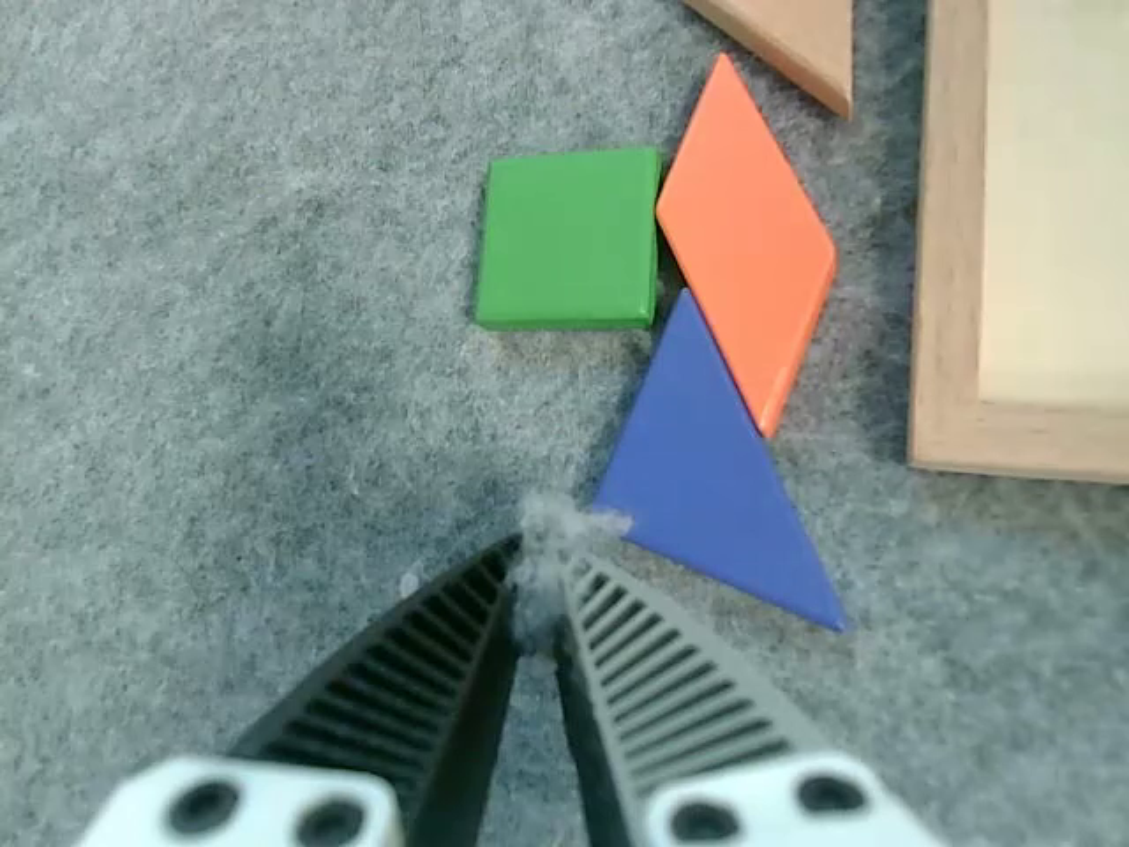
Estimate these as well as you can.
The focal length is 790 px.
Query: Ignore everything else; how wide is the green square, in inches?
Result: 1.4
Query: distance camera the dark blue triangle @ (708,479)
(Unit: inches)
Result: 5.4
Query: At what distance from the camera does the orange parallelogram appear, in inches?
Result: 5.6
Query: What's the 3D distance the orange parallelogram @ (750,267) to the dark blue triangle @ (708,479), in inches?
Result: 1.5
